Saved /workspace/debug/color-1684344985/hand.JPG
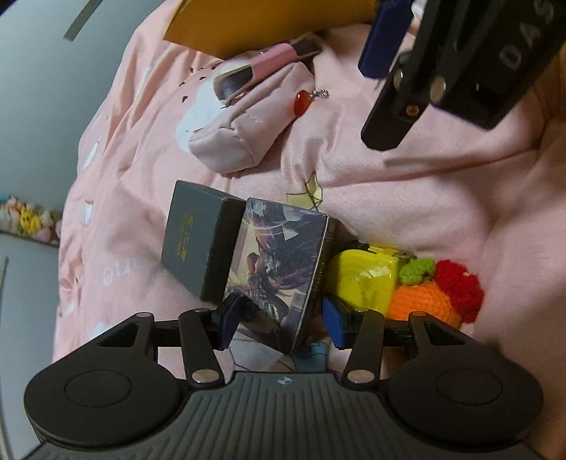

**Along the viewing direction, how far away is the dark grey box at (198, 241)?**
0.173 metres

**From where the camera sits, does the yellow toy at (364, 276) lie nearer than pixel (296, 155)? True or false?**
true

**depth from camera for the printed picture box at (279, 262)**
0.151 metres

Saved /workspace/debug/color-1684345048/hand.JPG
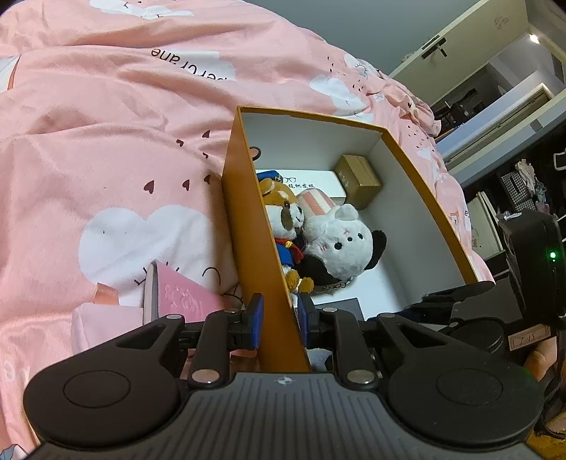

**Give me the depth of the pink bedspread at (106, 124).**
0.207 metres

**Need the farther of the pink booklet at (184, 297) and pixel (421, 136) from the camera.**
pixel (421, 136)

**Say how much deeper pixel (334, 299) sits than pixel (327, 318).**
0.188 metres

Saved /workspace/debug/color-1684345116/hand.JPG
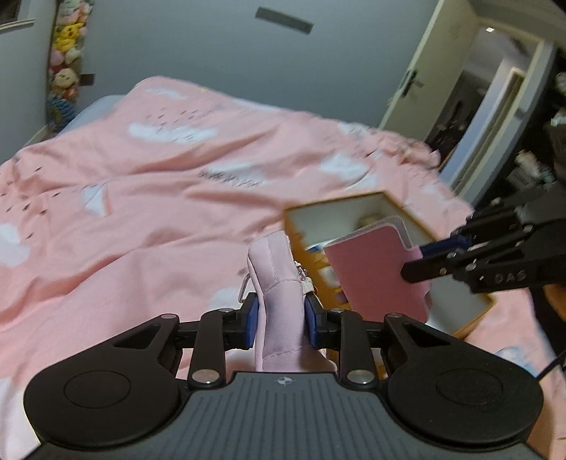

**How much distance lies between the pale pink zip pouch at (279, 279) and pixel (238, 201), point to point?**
0.356 metres

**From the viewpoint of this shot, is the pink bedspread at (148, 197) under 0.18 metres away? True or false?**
false

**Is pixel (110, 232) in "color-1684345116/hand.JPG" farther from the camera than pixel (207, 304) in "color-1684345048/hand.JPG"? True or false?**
true

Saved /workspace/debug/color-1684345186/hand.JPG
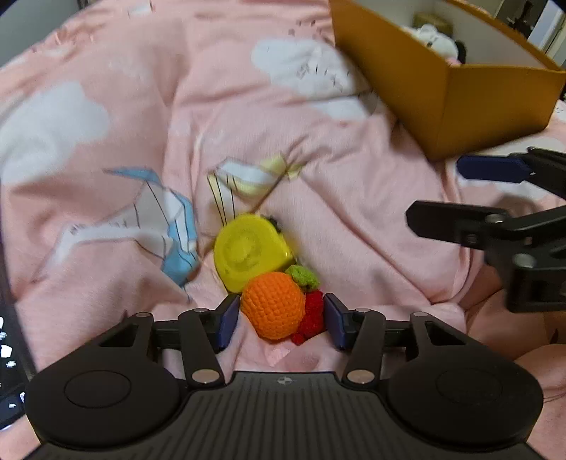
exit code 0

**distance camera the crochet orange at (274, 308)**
0.135 metres

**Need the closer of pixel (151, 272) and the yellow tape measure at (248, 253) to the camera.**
pixel (151, 272)

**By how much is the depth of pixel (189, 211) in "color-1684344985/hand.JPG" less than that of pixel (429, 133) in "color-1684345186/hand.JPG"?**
0.030 metres

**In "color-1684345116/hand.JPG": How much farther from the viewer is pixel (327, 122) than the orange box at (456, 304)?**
0.796 metres

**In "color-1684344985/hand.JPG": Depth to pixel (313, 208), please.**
0.167 metres

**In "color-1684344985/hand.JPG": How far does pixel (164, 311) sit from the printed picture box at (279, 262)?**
0.085 metres

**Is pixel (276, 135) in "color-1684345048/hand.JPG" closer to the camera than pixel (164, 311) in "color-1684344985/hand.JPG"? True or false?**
false

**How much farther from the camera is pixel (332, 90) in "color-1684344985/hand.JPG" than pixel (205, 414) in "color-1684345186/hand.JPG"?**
0.131 metres

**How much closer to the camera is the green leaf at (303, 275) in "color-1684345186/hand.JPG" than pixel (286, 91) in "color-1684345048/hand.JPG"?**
0.249 metres

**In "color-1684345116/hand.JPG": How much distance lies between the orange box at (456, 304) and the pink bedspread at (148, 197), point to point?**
0.530 metres

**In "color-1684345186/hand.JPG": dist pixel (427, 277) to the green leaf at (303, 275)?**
0.090 metres

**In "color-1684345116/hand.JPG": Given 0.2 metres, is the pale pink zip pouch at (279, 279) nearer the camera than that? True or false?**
true

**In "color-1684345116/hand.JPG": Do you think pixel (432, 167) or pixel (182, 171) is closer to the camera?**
pixel (182, 171)

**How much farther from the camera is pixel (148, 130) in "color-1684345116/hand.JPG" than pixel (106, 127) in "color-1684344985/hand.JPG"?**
0.072 metres

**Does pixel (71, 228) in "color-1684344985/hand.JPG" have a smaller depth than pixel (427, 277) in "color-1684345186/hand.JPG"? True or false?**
false

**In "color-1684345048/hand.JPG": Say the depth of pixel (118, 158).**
0.210 metres

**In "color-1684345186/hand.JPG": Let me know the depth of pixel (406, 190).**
0.196 metres

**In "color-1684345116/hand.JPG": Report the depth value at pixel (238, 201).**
0.486 metres

